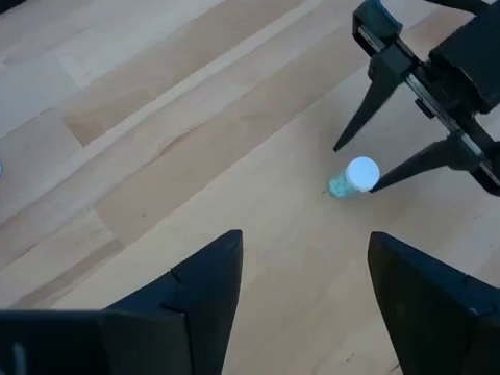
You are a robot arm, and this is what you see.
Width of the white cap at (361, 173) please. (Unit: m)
0.026 m

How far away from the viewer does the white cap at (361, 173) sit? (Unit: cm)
27.1 cm

